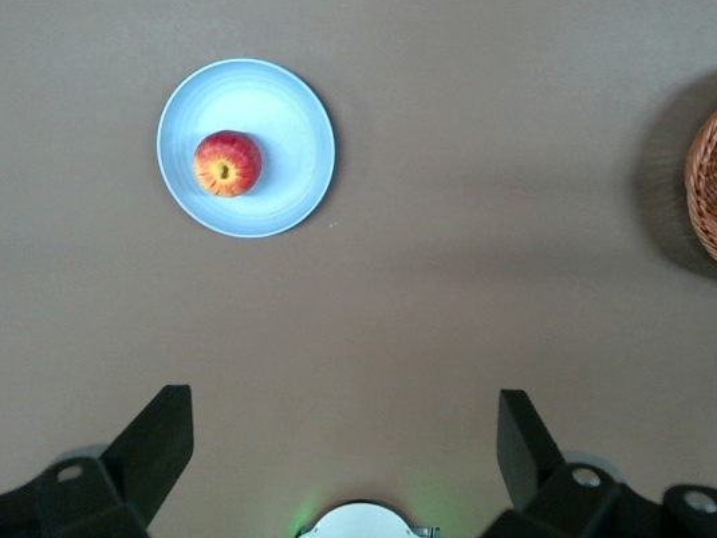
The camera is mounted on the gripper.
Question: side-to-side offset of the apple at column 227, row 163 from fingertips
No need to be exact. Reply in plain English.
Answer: The side offset from the fingertips to the apple at column 227, row 163 works out to 15 cm to the left.

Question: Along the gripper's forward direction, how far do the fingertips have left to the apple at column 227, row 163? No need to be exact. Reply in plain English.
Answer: The forward distance from the fingertips along the tool axis to the apple at column 227, row 163 is 38 cm.

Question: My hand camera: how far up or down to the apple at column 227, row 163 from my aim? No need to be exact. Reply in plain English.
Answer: In the wrist camera image, the vertical offset of the apple at column 227, row 163 from the gripper's pointing line is 9 cm up.

